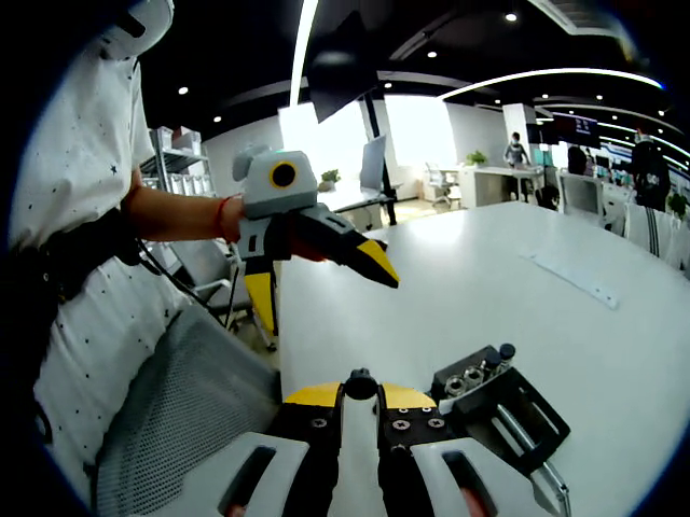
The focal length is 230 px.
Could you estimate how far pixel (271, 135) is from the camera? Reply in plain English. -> Maybe 356.9 cm.
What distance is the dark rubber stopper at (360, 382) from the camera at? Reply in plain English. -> Roughly 11.4 cm from the viewpoint.
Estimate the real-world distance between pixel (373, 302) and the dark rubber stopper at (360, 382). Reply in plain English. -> 31.7 cm or so.
